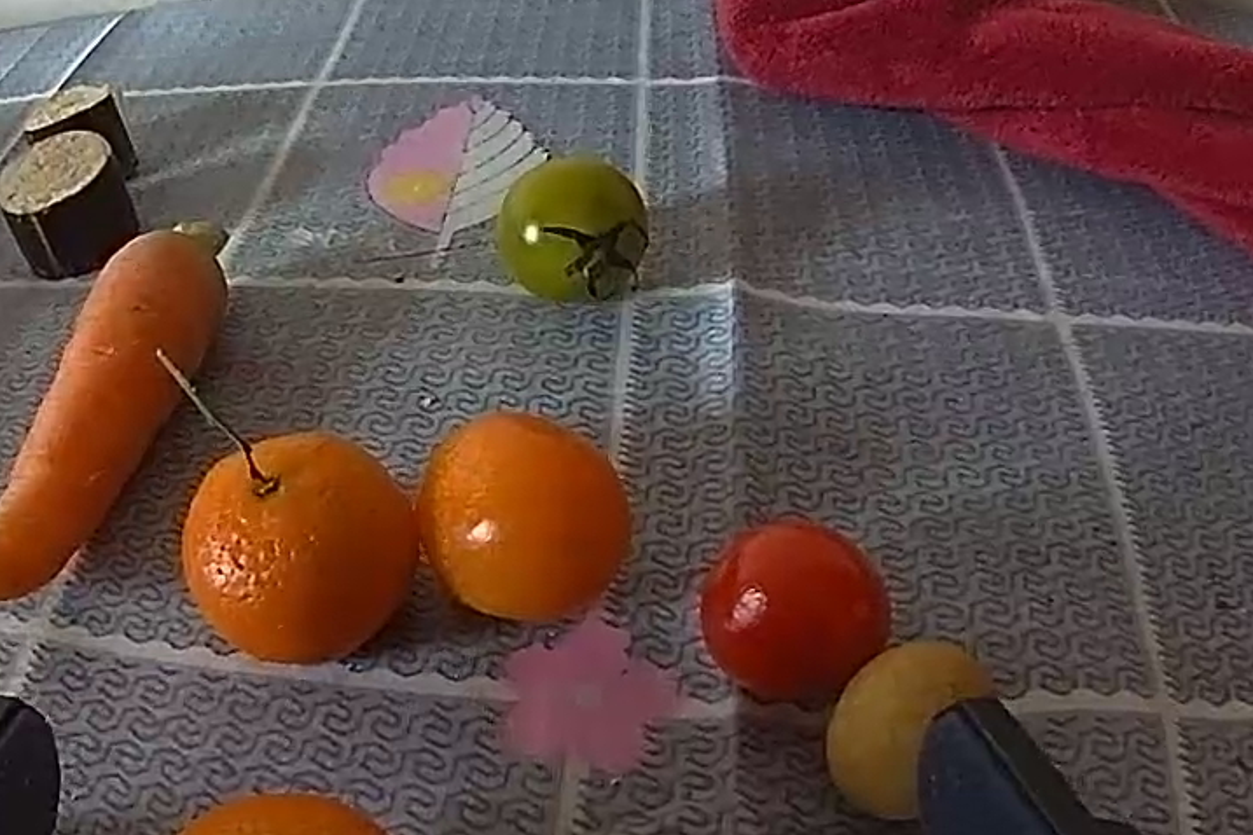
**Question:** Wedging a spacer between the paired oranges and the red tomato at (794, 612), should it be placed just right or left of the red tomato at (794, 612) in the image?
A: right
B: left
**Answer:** B

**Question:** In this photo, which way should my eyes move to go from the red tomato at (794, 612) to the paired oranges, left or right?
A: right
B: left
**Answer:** B

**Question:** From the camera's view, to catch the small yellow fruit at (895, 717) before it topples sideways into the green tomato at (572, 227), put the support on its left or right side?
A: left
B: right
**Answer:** A

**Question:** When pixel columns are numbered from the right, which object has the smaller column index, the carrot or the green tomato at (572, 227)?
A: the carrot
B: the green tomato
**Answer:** B

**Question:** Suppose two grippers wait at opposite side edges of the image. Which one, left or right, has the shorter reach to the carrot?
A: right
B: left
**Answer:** B

